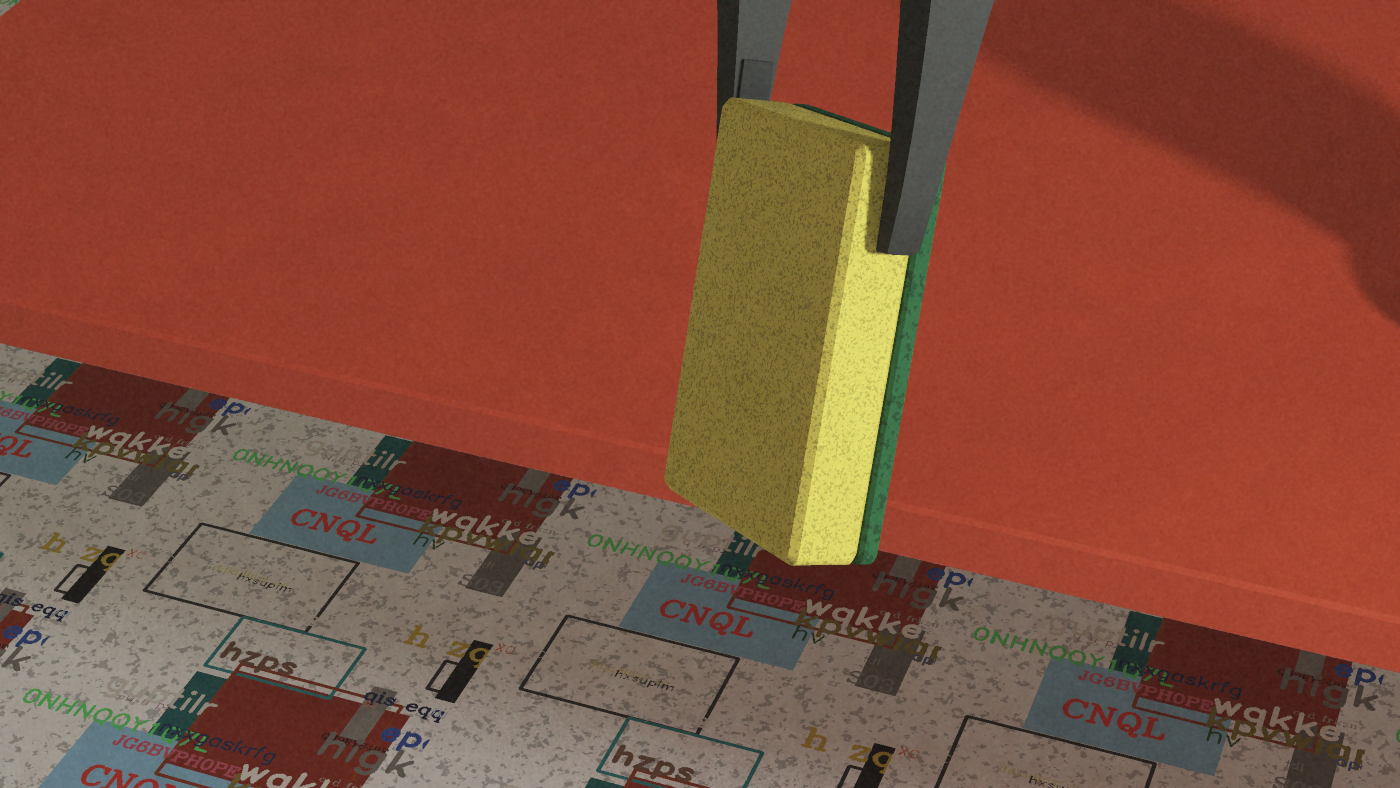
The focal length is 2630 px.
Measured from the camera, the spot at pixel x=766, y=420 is 700 millimeters away.
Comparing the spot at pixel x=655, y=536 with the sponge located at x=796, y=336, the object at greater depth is the spot at pixel x=655, y=536.
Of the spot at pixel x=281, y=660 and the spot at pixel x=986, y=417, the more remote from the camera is the spot at pixel x=281, y=660.
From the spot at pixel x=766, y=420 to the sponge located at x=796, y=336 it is 26 millimeters.
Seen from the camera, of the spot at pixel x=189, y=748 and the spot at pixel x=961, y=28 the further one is the spot at pixel x=189, y=748.
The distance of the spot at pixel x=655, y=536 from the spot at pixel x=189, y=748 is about 428 millimeters.
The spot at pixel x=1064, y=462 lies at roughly 1086 millimeters from the camera.
